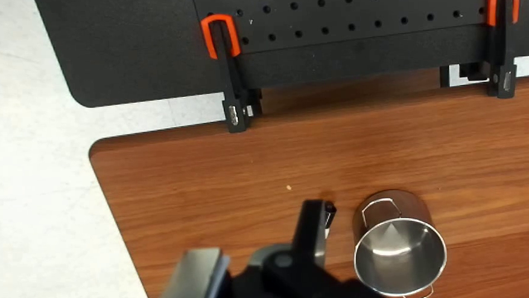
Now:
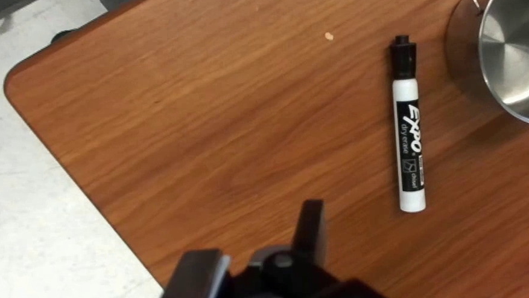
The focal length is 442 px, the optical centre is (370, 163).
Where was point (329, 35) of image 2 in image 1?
[288, 187]
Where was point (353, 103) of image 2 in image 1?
[290, 224]
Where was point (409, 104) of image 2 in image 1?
hidden
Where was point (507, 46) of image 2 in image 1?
[392, 226]
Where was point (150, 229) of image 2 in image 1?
[144, 249]
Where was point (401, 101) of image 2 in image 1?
hidden
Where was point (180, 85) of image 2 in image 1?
[191, 185]
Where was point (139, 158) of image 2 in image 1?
[153, 213]
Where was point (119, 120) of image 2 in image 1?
[149, 191]
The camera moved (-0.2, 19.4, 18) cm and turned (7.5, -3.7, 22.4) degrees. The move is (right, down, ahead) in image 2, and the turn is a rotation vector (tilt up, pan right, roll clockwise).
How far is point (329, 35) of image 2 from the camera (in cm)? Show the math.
Match in image 1: (288, 187)
Lens distortion: small
Corrected for the turn = (288, 187) rotated by (-7.5, 3.7, -22.4) degrees = (342, 268)
Shift in y = 268 - 35 = 233 px
Pixels from centre = 268 - 163 = 105 px
Depth = (focal length * move down - pixels from centre * move ahead) / shift = (442 * 19.4 - 105 * 18) / 233 = (8574.8 - 1890) / 233 = 6684.8 / 233 = 28.7 cm
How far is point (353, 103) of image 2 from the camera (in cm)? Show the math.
Match in image 1: (290, 224)
Lens distortion: small
Corrected for the turn = (290, 224) rotated by (-7.5, 3.7, -22.4) degrees = (358, 304)
Shift in y = 304 - 103 = 201 px
Pixels from centre = 304 - 163 = 141 px
Depth = (focal length * move down - pixels from centre * move ahead) / shift = (442 * 19.4 - 141 * 18) / 201 = (8574.8 - 2538) / 201 = 6036.8 / 201 = 30.0 cm
